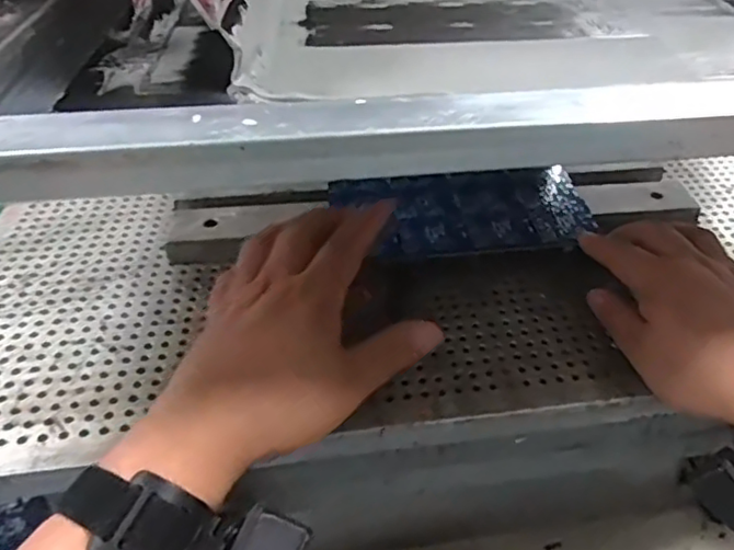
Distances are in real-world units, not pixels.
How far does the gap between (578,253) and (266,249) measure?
21.0cm

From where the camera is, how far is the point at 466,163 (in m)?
0.24

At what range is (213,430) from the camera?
317 millimetres

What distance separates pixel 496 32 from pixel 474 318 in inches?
7.13

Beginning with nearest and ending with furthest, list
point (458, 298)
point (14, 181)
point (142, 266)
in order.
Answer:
point (14, 181), point (458, 298), point (142, 266)

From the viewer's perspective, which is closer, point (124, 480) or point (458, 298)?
point (124, 480)

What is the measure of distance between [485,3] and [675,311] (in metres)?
0.23

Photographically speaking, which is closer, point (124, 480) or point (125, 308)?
point (124, 480)

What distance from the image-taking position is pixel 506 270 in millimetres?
453

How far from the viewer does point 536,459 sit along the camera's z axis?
0.40 metres

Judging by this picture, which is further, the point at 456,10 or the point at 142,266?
the point at 142,266

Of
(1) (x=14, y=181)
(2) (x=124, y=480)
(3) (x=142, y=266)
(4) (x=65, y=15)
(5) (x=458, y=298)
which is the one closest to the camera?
(1) (x=14, y=181)

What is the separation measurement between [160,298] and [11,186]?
0.23m

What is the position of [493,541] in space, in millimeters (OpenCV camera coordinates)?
(98, 195, 508)

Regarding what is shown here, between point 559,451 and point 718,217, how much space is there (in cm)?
24.8

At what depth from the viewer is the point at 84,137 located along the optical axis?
0.23m

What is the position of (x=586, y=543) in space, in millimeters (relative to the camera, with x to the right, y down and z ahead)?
(170, 202, 512)

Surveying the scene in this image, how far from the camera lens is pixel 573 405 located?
370mm

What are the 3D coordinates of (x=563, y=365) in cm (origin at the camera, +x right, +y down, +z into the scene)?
(12.0, 5.3, 39.2)

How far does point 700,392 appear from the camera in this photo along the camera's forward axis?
33.7 centimetres

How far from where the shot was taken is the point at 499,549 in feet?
1.66

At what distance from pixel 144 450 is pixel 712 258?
32.9 cm

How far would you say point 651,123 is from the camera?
23.8 centimetres
